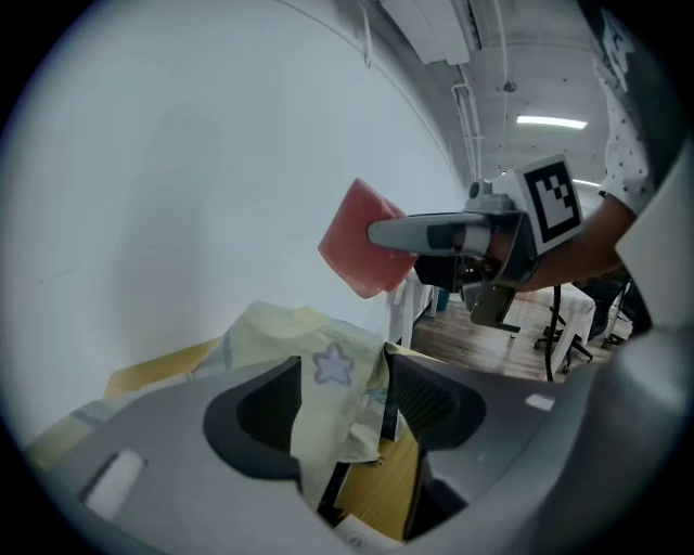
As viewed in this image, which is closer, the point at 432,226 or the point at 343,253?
the point at 432,226

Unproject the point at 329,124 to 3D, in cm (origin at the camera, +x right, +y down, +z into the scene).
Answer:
(-7.2, -56.1, 47.6)

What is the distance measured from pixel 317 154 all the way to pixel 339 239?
47.8 centimetres

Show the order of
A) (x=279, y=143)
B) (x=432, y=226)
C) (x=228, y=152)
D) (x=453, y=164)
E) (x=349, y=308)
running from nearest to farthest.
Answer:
(x=432, y=226) < (x=228, y=152) < (x=279, y=143) < (x=349, y=308) < (x=453, y=164)

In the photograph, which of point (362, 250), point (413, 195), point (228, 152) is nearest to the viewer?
point (362, 250)

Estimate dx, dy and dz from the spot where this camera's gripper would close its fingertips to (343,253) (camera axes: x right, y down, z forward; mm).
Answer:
(-14, -78, 69)

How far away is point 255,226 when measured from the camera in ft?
1.241

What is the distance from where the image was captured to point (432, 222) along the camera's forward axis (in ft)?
0.394

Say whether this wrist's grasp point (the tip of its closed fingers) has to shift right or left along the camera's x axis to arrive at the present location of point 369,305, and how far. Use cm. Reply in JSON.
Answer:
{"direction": "right", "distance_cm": 9.5}

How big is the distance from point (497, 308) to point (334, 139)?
690mm

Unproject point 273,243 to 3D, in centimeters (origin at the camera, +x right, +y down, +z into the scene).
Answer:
(-20.5, -8.7, 42.2)

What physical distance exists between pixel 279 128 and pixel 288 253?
0.379 meters

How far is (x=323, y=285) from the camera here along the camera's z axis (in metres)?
0.572

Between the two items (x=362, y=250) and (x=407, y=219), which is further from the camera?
(x=362, y=250)

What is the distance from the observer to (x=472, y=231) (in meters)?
0.111

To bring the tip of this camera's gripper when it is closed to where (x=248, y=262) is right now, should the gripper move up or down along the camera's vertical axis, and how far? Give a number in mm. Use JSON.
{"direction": "up", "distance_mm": 85}

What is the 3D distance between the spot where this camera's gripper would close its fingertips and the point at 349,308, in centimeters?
59.2

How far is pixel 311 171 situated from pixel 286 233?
22.2 cm

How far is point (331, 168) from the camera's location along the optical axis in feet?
1.710

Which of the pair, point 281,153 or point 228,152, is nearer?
point 228,152

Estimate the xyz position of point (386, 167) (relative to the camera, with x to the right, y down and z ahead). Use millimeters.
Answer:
(203, -576, 771)

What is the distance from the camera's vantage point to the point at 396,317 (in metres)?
1.100

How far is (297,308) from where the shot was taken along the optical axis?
1.664 feet

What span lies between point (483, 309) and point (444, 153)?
2.646 m

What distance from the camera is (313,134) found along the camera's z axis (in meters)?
0.444

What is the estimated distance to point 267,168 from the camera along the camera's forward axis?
0.368 meters

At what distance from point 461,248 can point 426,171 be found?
1576 millimetres
